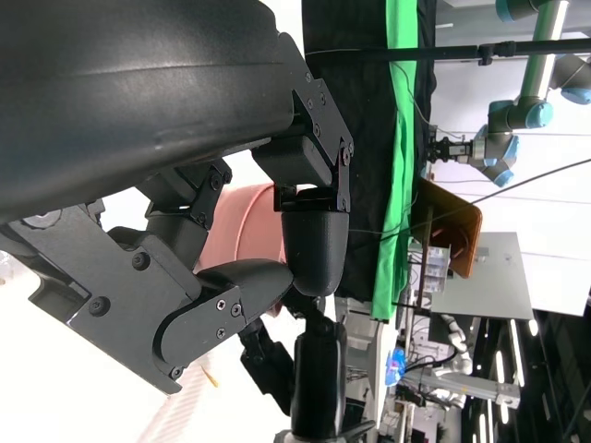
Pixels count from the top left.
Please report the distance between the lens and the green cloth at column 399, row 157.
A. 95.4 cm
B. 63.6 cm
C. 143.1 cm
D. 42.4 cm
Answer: A. 95.4 cm
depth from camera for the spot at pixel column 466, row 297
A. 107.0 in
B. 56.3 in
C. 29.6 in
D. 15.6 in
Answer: B. 56.3 in
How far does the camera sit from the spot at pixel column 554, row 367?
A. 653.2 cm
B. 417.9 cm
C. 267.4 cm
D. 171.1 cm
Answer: B. 417.9 cm
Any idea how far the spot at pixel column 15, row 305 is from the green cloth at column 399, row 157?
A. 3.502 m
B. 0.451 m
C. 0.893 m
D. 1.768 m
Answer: C. 0.893 m
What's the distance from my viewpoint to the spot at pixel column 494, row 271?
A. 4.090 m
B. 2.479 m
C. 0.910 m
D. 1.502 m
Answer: D. 1.502 m
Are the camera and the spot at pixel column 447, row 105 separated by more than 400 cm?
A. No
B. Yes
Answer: A. No
